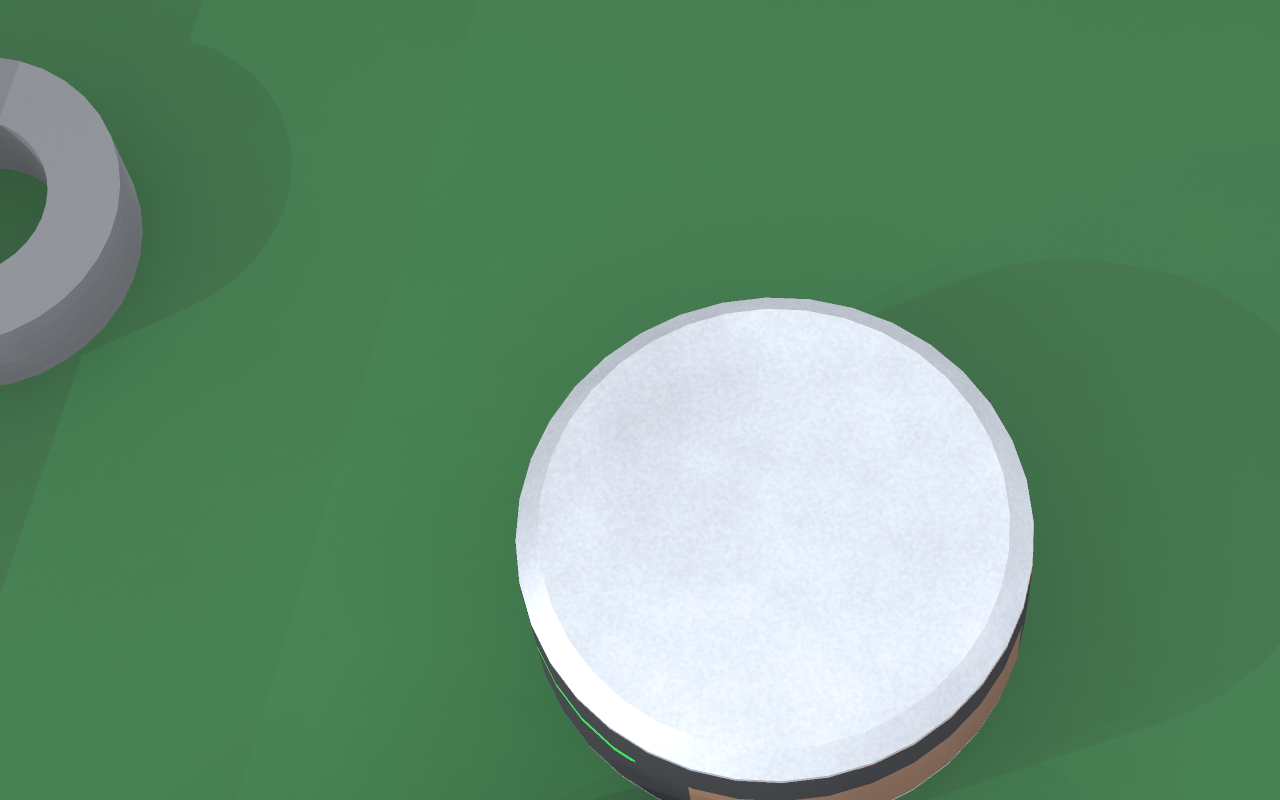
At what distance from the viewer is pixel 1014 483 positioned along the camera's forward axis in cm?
50.8

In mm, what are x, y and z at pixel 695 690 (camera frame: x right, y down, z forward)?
(9, 46, 496)

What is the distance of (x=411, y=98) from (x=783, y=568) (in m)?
0.13

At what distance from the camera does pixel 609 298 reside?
564mm

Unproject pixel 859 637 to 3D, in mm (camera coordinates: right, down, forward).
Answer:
(35, 38, 498)

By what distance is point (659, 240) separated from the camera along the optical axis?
1.863 ft

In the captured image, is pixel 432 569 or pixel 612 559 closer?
pixel 612 559

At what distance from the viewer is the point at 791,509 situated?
1.665ft

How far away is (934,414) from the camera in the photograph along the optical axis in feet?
1.68

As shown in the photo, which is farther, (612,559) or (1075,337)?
(1075,337)

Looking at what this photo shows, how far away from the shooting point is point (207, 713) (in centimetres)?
53.7

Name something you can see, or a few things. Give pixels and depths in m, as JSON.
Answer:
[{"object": "can", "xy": [776, 555], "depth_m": 0.504}]

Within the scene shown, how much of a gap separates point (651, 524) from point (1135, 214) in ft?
0.38

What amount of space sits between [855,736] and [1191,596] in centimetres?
7.6

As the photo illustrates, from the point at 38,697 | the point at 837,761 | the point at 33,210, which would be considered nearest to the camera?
the point at 837,761

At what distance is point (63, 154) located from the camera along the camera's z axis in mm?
561

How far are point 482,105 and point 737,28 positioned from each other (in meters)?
0.05

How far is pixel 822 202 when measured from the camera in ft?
1.87
